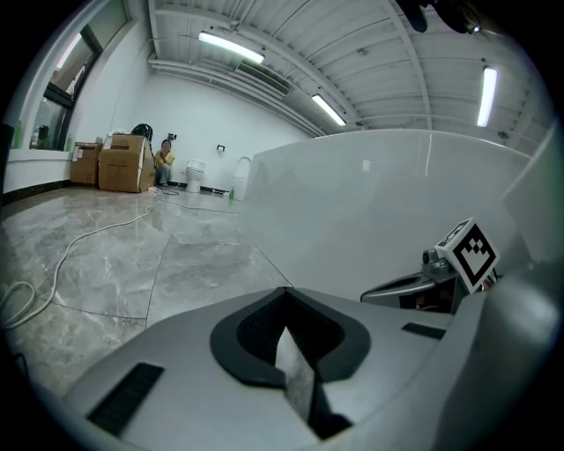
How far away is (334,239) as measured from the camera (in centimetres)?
36.8

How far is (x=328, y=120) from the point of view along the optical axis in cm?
305.7

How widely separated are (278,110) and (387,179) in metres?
3.857

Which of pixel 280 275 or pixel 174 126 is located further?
pixel 174 126

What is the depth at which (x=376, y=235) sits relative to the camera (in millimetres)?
277

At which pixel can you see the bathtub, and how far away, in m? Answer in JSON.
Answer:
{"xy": [370, 203], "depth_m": 0.292}

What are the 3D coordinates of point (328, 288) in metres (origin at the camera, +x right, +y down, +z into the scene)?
(0.135, 0.191, 0.364)

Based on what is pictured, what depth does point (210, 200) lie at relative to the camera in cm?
173.7

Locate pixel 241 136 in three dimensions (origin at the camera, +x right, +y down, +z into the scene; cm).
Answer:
(-99.9, -208.6, 272.1)

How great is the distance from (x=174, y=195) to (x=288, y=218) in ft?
5.840

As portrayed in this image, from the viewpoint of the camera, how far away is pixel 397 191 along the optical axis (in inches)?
9.53

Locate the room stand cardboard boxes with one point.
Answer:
(122, 162)

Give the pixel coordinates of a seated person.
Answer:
[165,158]

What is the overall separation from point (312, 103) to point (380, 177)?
375.5 centimetres

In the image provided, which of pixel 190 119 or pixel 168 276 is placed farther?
pixel 190 119

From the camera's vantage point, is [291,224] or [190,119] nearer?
[291,224]

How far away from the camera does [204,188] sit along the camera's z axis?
8.848ft

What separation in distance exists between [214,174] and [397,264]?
3.332 m

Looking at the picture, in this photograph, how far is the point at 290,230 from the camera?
0.525 m

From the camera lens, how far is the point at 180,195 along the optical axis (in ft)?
5.168
